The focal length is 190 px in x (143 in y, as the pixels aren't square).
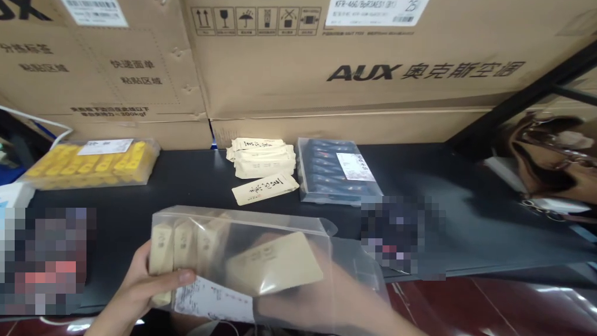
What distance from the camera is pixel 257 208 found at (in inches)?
14.63

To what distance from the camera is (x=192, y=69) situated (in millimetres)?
271

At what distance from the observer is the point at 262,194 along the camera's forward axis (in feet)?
1.273

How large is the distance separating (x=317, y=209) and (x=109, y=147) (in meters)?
0.496

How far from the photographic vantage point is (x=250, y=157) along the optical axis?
0.404m

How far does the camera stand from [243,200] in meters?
0.374

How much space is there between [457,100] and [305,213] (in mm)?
494

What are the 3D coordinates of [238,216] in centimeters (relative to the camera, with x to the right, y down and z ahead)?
(-8.6, 9.2, 25.9)

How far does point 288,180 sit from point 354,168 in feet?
0.471

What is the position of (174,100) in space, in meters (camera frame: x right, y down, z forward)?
(-0.243, -0.177, 0.310)

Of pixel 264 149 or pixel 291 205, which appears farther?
pixel 264 149

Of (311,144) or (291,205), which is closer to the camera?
(291,205)

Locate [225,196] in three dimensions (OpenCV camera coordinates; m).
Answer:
(-0.155, 0.080, 0.376)

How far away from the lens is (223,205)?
1.186 ft

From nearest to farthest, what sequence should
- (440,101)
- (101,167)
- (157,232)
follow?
(157,232) → (101,167) → (440,101)

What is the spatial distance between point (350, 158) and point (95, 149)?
583 mm

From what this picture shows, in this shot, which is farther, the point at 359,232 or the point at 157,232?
the point at 359,232

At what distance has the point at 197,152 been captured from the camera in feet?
1.490

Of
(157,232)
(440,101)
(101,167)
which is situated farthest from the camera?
(440,101)

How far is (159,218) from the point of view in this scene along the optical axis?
20.6cm

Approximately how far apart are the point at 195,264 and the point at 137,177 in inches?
10.95

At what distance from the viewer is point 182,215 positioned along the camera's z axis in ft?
0.699

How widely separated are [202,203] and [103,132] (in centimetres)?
32.6
